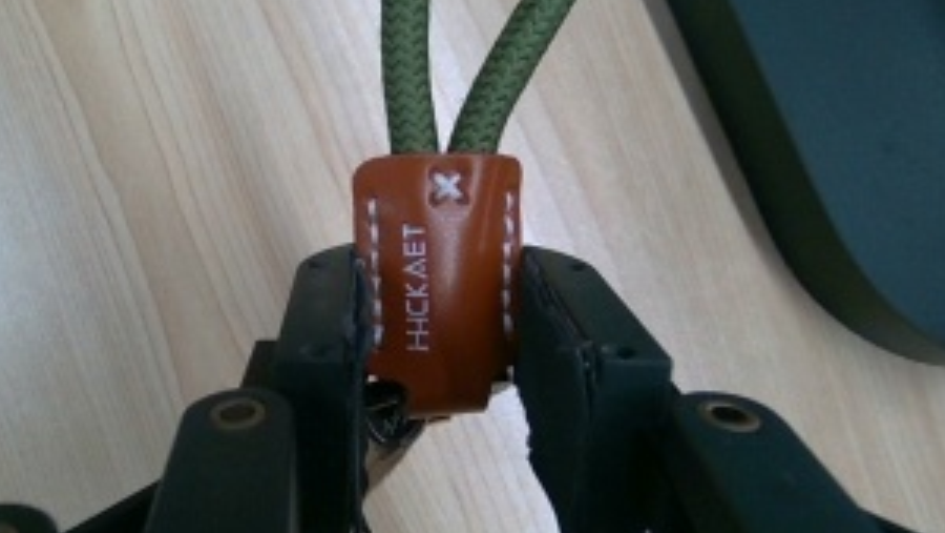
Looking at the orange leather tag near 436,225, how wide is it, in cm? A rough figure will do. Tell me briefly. The estimated width of the orange leather tag near 436,225 is 2 cm.
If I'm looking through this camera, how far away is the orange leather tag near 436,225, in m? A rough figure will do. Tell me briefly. The distance between the lens and the orange leather tag near 436,225 is 0.09 m.
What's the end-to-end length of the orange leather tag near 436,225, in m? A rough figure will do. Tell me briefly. The actual length of the orange leather tag near 436,225 is close to 0.04 m.
